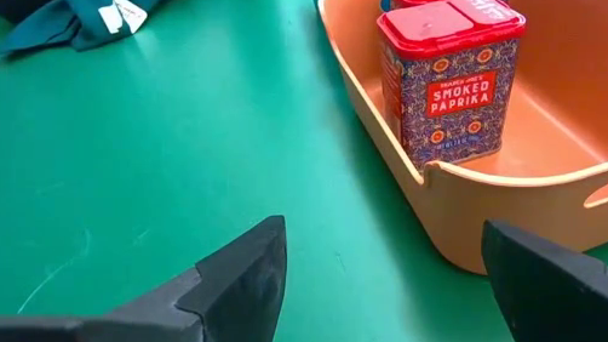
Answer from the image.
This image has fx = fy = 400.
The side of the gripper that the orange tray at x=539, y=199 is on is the right.
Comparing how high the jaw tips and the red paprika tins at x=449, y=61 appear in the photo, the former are lower.
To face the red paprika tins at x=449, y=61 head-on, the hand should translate 3.6 centimeters right and 3.7 centimeters up.
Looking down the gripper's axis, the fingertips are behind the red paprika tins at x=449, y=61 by 9.7 centimeters.
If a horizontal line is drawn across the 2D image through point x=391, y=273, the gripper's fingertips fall above it.
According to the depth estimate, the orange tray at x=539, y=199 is 12.4 centimeters from the camera.
